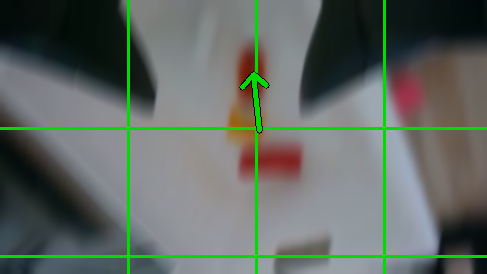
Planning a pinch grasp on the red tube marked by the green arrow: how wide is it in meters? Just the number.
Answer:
0.040
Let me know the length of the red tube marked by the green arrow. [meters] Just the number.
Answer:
0.083
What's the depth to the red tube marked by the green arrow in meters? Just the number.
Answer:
0.371
